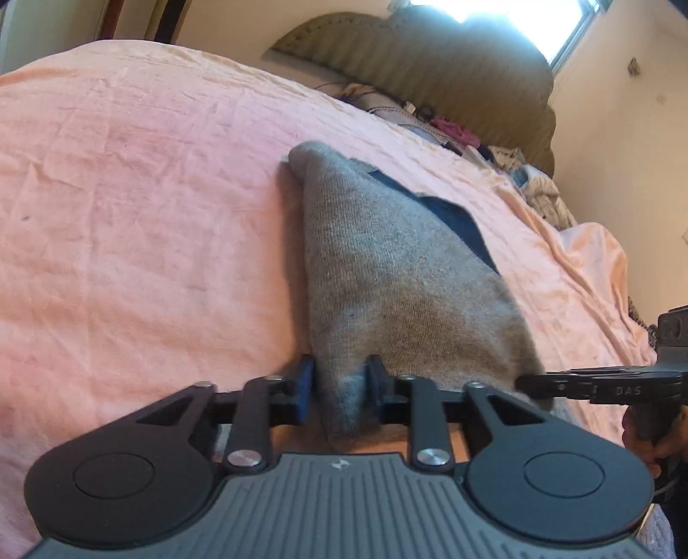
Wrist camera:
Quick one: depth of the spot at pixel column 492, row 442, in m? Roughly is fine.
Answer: 0.06 m, roughly.
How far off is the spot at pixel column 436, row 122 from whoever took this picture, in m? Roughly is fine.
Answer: The spot at pixel column 436, row 122 sits about 1.39 m away.
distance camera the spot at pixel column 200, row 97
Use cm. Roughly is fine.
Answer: Approximately 33 cm.
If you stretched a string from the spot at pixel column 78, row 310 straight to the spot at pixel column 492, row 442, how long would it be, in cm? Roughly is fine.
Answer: Close to 16 cm.
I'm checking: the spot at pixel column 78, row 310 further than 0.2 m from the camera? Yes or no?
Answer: No
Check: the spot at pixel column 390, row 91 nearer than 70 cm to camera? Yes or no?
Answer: No
